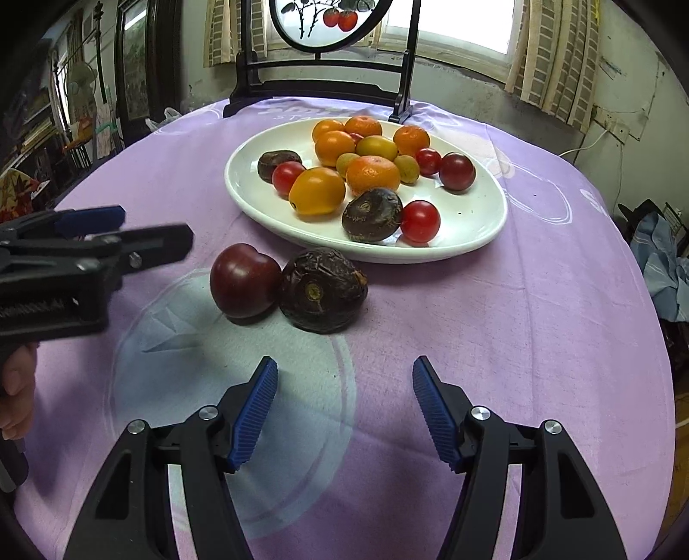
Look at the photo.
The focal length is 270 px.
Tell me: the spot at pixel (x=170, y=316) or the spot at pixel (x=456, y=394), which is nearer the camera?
The spot at pixel (x=456, y=394)
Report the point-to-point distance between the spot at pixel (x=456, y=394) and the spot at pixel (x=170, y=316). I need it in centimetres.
Approx. 16.7 centimetres
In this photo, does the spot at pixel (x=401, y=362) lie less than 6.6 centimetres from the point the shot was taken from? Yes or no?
No
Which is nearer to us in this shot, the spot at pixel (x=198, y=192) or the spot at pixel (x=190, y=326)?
The spot at pixel (x=190, y=326)
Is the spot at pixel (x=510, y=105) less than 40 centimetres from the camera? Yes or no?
No
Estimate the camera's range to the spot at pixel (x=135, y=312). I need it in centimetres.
Approx. 14.4 centimetres
